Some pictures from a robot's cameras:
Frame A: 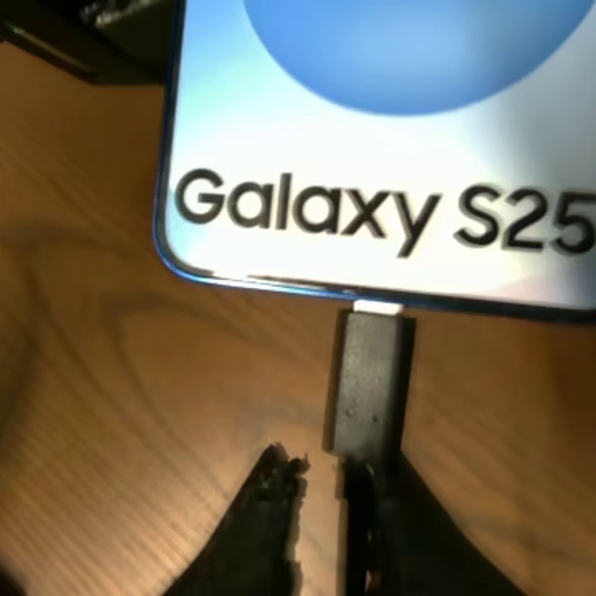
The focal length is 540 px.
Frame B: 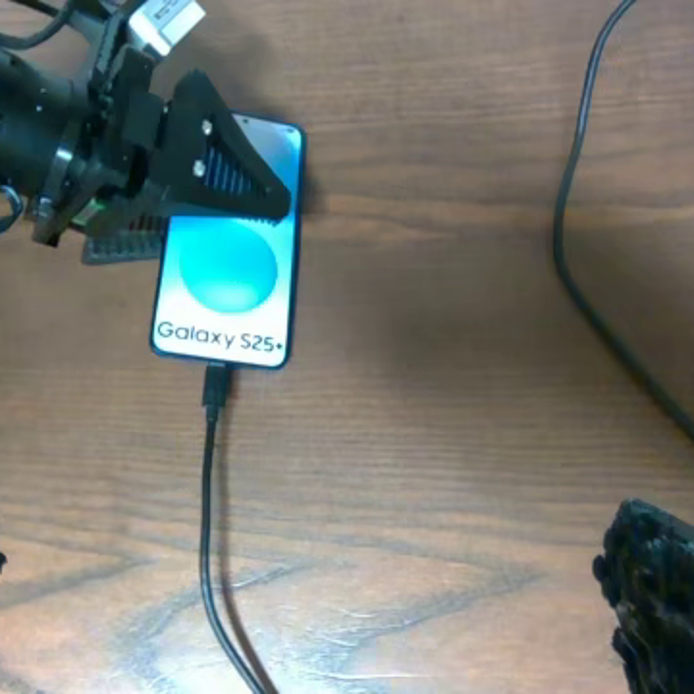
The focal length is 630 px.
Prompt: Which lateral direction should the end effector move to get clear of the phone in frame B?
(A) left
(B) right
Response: (B) right

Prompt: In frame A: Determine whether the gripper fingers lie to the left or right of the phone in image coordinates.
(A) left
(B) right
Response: (A) left

